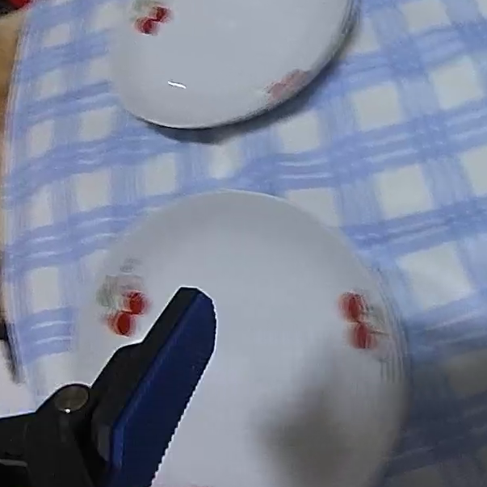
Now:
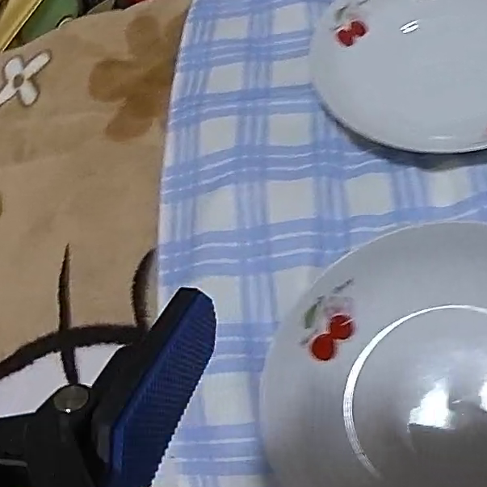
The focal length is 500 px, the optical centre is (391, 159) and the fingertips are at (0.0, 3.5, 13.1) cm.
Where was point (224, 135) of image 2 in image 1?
[44, 138]
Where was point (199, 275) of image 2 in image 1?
[29, 270]
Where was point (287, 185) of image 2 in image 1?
[89, 177]
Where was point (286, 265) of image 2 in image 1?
[89, 251]
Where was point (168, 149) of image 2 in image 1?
[5, 159]
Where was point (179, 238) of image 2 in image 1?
[14, 239]
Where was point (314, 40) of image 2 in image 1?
[116, 35]
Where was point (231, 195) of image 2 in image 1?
[48, 194]
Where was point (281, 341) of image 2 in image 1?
[85, 320]
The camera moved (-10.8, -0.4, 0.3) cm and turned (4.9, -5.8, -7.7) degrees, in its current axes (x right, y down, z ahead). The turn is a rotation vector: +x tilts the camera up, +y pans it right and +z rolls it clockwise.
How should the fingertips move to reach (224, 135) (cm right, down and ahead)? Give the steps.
In image 1: (44, 138)
Lens distortion: too large to triangulate
Estimated depth ≈ 32.4 cm
Right of the camera ≈ -11.3 cm
Down from the camera ≈ -1.6 cm
Offset = (right, down, depth) − fingertips = (-11.3, -1.6, 32.4) − (0.0, 3.5, 13.1) = (-11.3, -5.1, 19.3) cm
Between the fingers? no
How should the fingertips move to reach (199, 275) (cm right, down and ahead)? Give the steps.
In image 1: (29, 270)
Lens distortion: too large to triangulate
Estimated depth ≈ 27.9 cm
Right of the camera ≈ -11.6 cm
Down from the camera ≈ 7.0 cm
Offset = (right, down, depth) − fingertips = (-11.6, 7.0, 27.9) − (0.0, 3.5, 13.1) = (-11.6, 3.5, 14.8) cm
Between the fingers? no
